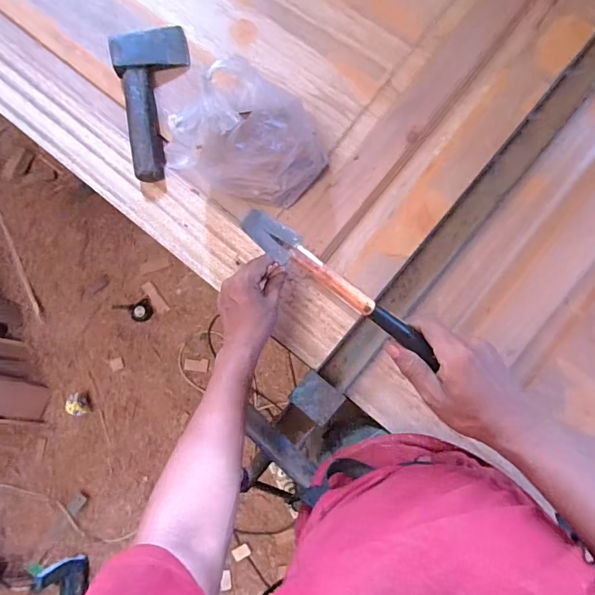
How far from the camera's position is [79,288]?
1.54 m

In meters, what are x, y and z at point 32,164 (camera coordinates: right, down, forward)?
(-1.014, -0.510, 1.648)

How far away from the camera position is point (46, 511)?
1599 millimetres

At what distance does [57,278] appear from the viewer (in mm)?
1523

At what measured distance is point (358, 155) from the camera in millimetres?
659

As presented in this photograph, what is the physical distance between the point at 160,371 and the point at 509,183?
1290mm

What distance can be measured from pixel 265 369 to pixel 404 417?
928mm

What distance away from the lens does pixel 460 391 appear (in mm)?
369

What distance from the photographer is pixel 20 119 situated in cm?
72.2

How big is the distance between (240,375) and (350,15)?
605 millimetres

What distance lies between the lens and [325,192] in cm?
66.1

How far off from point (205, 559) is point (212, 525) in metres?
0.03

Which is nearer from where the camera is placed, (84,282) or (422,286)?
(422,286)

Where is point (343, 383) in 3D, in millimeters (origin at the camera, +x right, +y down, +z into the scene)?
(65, 121, 607)

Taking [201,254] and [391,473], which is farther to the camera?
[201,254]

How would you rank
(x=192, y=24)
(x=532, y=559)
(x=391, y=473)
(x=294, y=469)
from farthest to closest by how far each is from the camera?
(x=192, y=24), (x=294, y=469), (x=391, y=473), (x=532, y=559)

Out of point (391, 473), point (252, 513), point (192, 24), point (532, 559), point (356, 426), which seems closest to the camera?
point (532, 559)

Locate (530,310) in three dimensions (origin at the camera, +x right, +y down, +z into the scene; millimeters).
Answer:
(334, 19, 615)

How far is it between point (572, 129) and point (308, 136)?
15.32 inches

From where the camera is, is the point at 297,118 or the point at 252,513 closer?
the point at 297,118

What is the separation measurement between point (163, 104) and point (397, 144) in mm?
380

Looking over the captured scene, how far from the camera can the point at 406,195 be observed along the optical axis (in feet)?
2.10

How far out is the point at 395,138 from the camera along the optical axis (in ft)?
2.14
